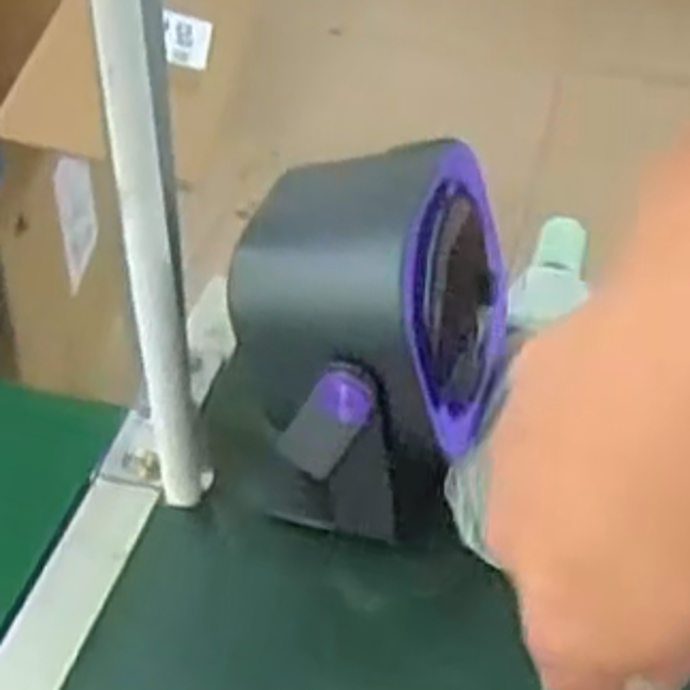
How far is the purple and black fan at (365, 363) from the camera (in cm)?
68.1
